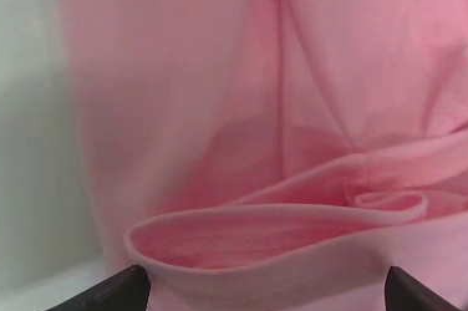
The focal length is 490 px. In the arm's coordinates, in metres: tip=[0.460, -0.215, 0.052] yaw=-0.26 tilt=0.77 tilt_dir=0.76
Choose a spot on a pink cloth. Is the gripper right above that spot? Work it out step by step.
Pink cloth: at (303, 126)
Going straight down, the gripper lands at: (262, 275)
Offset right in the image ≈ 0.026 m
Offset up in the image ≈ 0.043 m
Image right, in the arm's axes = (cos(yaw), sin(yaw)) = (cos(-0.26), sin(-0.26)) = (0.966, -0.257)
Image up, in the arm's axes = (-sin(yaw), cos(yaw)) = (0.257, 0.966)
Move = offset right × image right + offset up × image up = 0.026 × (0.966, -0.257) + 0.043 × (0.257, 0.966) = (0.036, 0.035) m
New position = tip + move = (0.460, -0.215) + (0.036, 0.035) = (0.496, -0.180) m
Length of the move = √(0.036² + 0.035²) = 0.050 m
Lined up (within 0.02 m)? 0.050 ≥ 0.02, so no
